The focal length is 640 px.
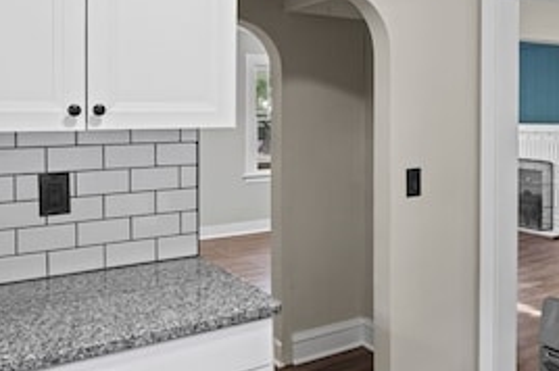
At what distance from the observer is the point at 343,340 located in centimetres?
402

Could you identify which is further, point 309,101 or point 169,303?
point 309,101

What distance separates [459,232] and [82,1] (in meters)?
1.91

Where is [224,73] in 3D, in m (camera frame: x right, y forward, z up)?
(-0.15, 1.92, 0.33)

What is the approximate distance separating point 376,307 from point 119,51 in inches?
63.3

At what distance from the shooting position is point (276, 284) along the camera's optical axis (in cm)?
385

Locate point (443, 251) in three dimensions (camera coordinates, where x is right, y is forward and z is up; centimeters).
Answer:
(75, 288, -30)

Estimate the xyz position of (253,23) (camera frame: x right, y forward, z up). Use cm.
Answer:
(-13, 365, 91)

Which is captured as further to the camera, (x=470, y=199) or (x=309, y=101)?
(x=309, y=101)

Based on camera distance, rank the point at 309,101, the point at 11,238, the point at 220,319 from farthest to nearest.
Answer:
1. the point at 309,101
2. the point at 11,238
3. the point at 220,319

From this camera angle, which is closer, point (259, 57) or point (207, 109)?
point (207, 109)

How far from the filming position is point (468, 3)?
2.82 meters

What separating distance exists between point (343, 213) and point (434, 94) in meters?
1.35

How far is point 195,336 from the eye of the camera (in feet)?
5.63

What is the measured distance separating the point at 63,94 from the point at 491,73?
1.85m

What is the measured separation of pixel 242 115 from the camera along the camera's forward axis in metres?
7.52

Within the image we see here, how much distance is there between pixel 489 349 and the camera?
2.98 m

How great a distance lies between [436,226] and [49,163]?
1.58 metres

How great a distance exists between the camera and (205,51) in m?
1.88

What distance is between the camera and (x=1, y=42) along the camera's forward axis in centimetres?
169

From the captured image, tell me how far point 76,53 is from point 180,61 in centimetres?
26

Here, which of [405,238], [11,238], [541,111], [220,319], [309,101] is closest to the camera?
[220,319]

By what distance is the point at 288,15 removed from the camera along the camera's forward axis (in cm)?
371
